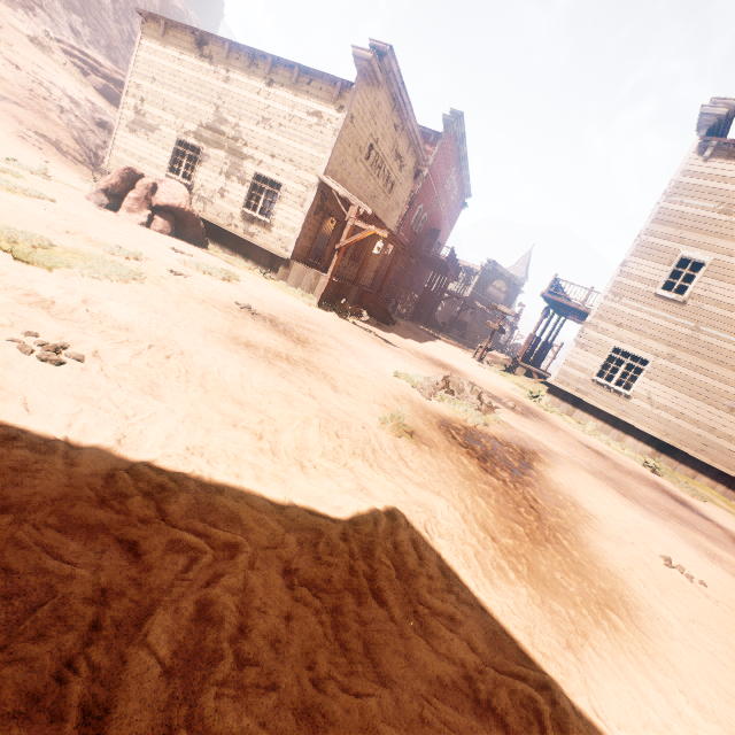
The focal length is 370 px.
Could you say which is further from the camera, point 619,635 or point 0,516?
point 619,635

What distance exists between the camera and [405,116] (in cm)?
1631

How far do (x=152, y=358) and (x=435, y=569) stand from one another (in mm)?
3214

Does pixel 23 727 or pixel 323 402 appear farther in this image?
pixel 323 402

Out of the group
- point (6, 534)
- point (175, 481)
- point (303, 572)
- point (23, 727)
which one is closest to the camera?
point (23, 727)

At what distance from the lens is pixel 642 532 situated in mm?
5383

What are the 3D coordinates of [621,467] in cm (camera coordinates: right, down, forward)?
(689, 272, 996)

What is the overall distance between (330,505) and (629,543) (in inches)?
174

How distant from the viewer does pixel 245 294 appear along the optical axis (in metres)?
9.03

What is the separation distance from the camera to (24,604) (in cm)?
142

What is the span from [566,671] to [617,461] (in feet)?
33.6

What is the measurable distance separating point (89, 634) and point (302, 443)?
7.03ft

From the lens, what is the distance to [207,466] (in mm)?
2576

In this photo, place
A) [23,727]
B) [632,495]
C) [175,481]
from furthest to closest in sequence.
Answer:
[632,495]
[175,481]
[23,727]

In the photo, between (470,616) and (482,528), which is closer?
(470,616)

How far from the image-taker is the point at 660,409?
13.6 meters

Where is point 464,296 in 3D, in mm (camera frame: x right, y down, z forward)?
(10579, -7700, 40062)

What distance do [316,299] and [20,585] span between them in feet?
39.3

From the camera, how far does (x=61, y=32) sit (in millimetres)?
34562

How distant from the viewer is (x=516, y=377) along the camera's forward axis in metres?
19.7

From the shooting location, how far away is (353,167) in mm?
14820

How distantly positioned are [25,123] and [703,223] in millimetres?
30316

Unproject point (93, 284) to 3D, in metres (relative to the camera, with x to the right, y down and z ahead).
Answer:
(-3.79, -1.15, 5.08)
